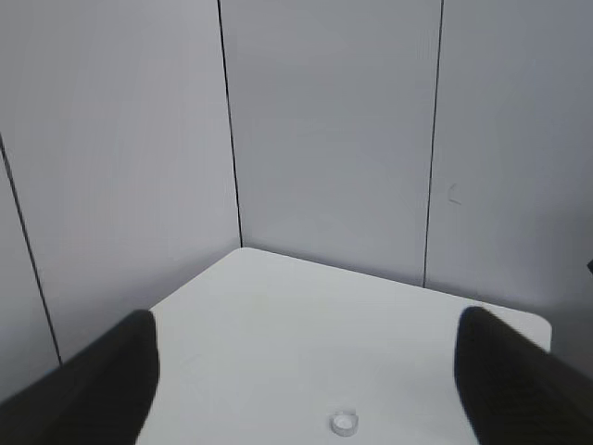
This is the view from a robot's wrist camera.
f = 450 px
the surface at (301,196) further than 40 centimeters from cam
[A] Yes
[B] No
[A] Yes
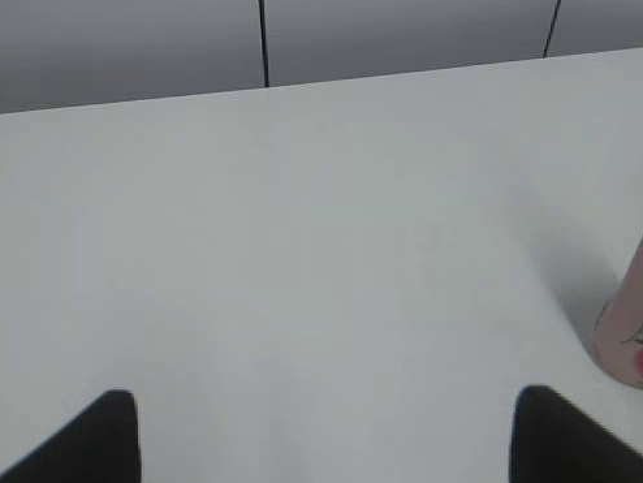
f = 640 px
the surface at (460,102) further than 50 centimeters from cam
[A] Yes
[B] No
[A] Yes
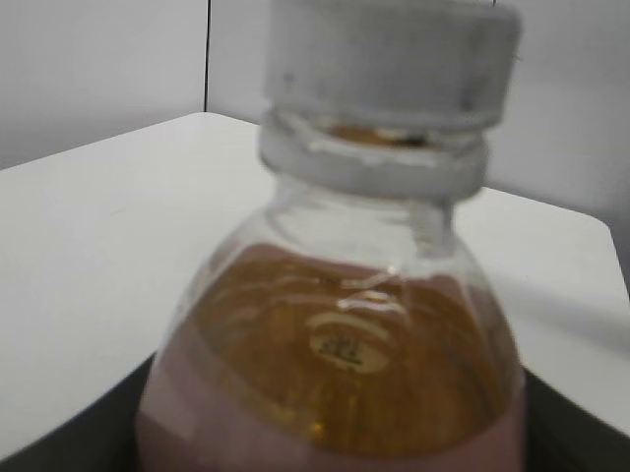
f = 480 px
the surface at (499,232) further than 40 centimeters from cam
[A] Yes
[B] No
[A] Yes
